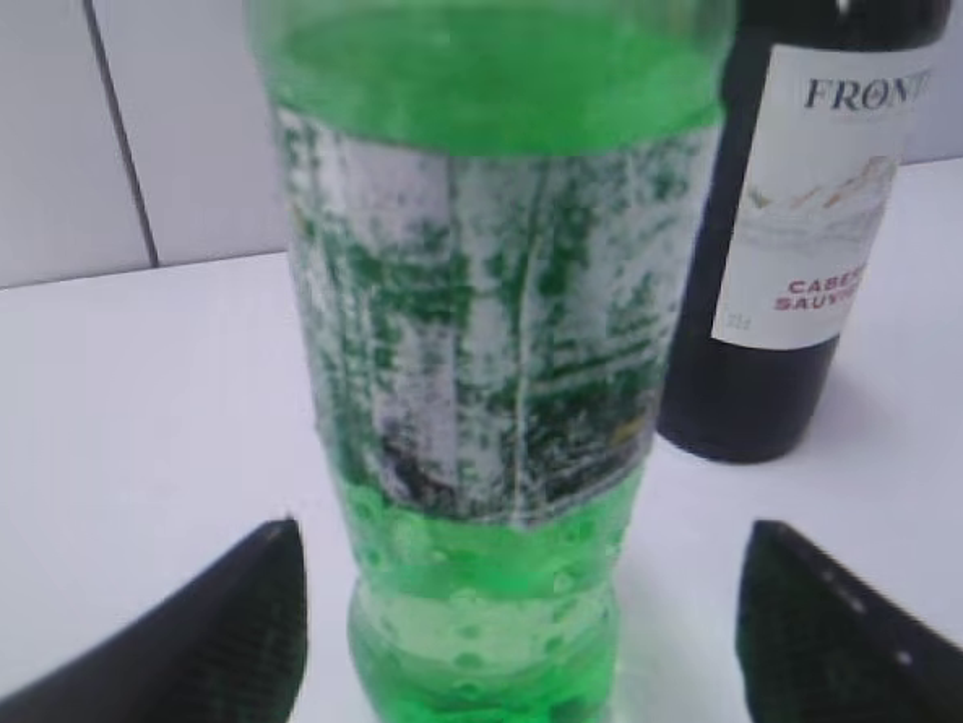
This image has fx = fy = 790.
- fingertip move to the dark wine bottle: Right by 2.9 in, up by 2.8 in, forward by 3.9 in.
